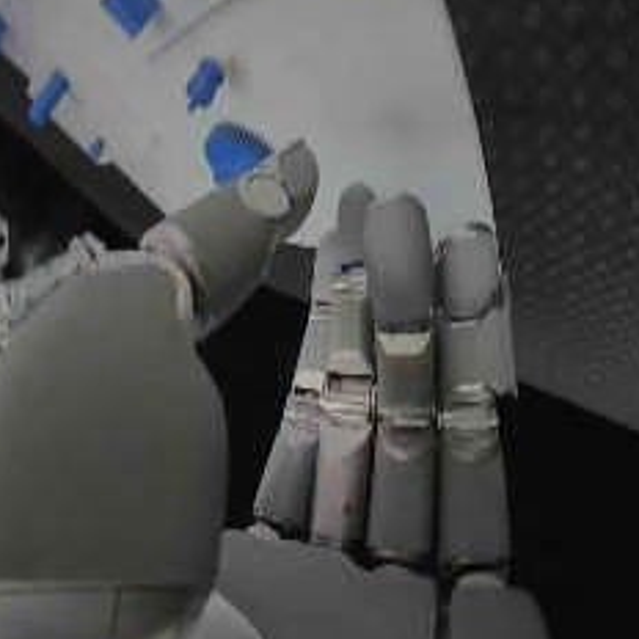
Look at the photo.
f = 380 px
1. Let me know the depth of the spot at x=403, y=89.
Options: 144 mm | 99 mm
144 mm
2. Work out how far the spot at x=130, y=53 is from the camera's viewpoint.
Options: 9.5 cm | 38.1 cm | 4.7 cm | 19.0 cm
19.0 cm
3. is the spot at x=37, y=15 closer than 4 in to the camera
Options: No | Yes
No
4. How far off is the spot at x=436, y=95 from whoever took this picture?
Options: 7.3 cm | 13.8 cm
13.8 cm
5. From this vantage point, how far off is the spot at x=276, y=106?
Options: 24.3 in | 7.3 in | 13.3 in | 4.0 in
7.3 in
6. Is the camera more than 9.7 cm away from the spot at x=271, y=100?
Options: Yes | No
Yes
